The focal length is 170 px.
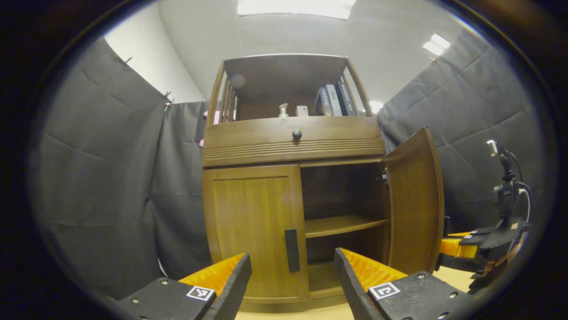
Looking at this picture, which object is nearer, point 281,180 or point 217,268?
point 217,268

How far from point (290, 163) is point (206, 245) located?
0.923 meters

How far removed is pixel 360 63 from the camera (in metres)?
2.087

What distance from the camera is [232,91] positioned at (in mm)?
880

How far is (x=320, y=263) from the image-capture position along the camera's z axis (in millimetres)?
709

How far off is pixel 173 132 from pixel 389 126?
150.9 cm

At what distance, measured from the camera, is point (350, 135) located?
0.543 meters

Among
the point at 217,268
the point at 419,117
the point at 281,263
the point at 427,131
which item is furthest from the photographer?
the point at 419,117

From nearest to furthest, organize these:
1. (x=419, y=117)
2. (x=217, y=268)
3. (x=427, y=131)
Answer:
(x=217, y=268) → (x=427, y=131) → (x=419, y=117)

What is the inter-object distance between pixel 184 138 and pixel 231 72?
671 millimetres

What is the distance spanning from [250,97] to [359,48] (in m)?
2.167

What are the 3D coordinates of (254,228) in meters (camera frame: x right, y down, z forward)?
(-0.089, 0.227, 0.453)

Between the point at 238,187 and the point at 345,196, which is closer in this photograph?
the point at 238,187

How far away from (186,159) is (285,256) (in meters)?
1.000

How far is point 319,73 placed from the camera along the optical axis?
0.820 meters

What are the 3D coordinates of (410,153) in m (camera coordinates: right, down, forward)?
(0.350, -0.026, 0.375)

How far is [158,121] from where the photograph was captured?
106.7 cm

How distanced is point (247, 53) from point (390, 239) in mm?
2814

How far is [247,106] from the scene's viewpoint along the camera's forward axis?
3.241 ft

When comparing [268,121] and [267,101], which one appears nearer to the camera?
[268,121]

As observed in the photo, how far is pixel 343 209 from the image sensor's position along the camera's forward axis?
0.826 m

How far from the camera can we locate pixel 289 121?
1.822 feet

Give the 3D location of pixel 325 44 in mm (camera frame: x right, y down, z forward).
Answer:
(579, -1928, 1860)
